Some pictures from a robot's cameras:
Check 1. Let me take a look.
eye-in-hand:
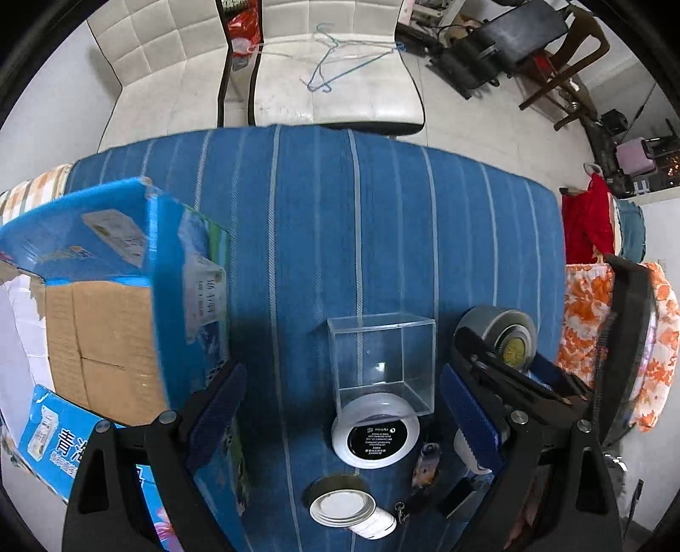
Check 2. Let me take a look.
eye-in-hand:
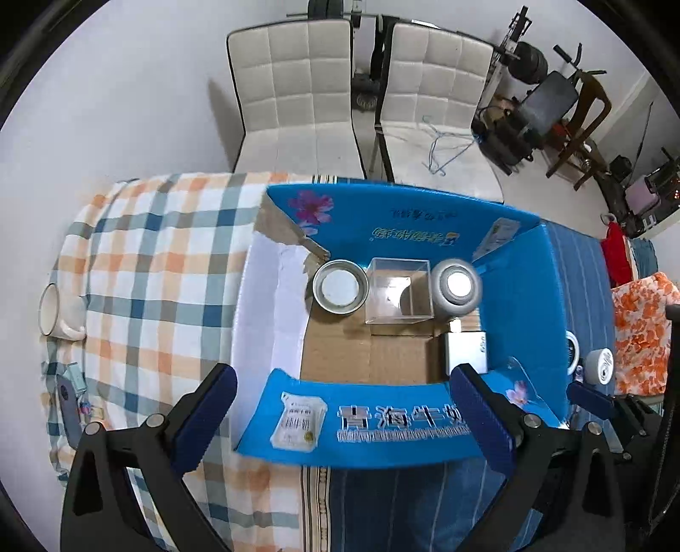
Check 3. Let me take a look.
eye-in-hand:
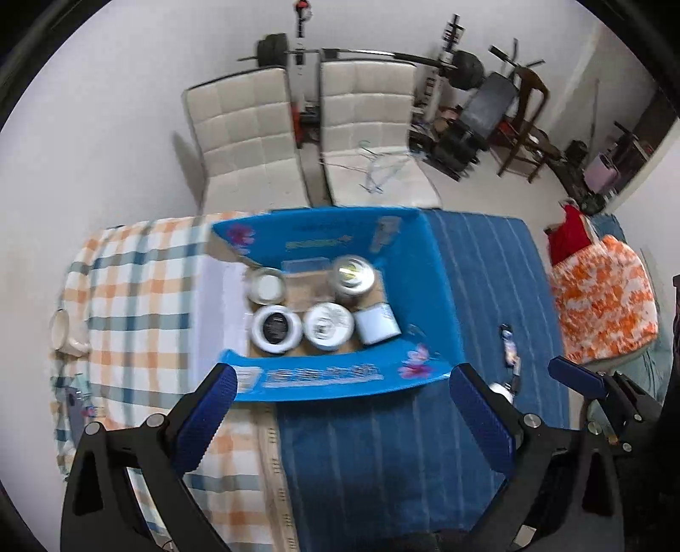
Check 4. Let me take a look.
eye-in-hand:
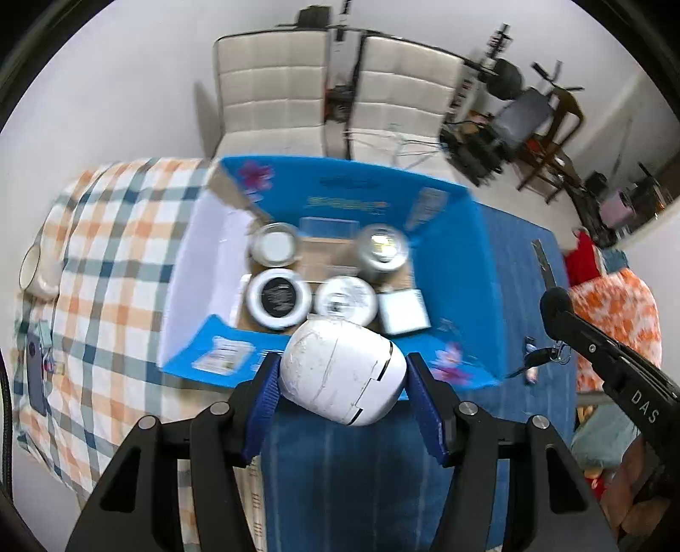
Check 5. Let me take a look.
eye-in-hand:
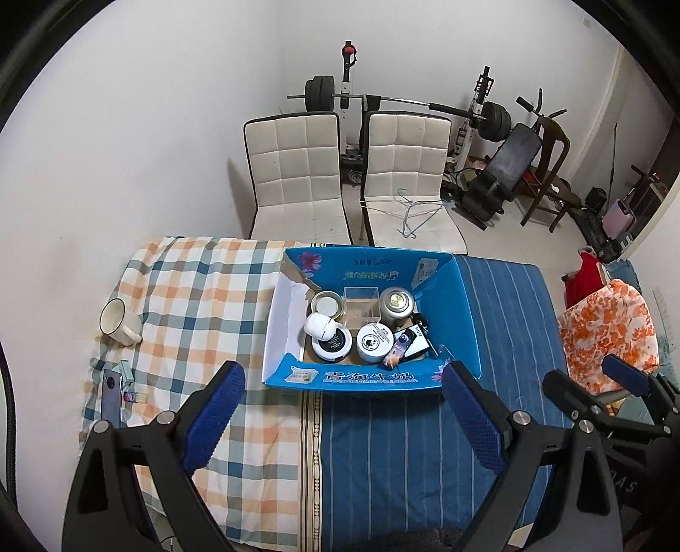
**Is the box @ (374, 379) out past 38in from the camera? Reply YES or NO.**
NO

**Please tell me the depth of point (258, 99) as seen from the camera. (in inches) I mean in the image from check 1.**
about 18.3in

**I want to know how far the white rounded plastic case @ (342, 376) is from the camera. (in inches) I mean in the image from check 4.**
about 4.1in

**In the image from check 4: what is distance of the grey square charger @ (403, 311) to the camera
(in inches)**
about 12.1in

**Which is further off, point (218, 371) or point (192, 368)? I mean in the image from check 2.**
point (192, 368)

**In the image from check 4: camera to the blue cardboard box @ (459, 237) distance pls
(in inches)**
about 12.0in

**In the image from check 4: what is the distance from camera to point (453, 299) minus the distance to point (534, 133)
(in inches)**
about -35.1in

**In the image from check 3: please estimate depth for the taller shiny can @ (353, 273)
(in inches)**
about 15.2in

